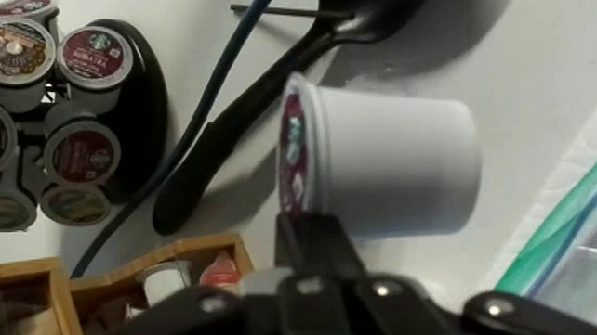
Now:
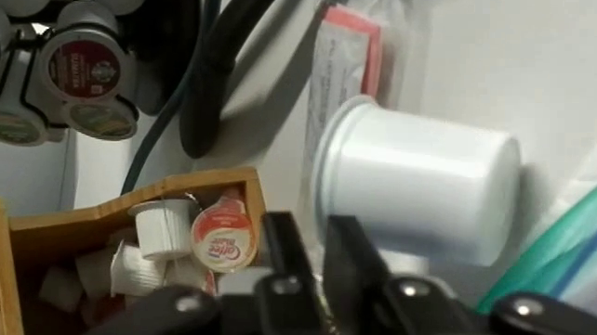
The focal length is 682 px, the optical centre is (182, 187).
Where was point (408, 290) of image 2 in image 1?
on the gripper
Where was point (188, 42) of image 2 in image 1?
[156, 137]
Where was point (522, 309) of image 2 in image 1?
on the gripper
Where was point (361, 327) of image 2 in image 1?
on the gripper
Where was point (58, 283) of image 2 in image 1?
out of view
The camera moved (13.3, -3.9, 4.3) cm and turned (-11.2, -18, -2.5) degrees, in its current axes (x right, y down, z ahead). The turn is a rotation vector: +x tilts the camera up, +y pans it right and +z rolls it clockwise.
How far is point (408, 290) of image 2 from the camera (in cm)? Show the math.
Match in image 1: it moves with the camera, so can't triangulate
Depth ≈ 12.6 cm
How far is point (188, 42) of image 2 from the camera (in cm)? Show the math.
Match in image 1: (156, 137)
Lens distortion: small
Without the rotation = (156, 137) rotated by (11.2, 18, 2.5) degrees = (384, -3)
Parallax in x = 384 - 188 = 196 px
Pixels from centre = 384 - 182 = 202 px
Depth = (focal length · move right - pixels from centre · move ahead) / parallax = (682 · 13.3 - 202 · 4.3) / 196 = (9070.6 - 868.6) / 196 = 8202 / 196 = 41.8 cm
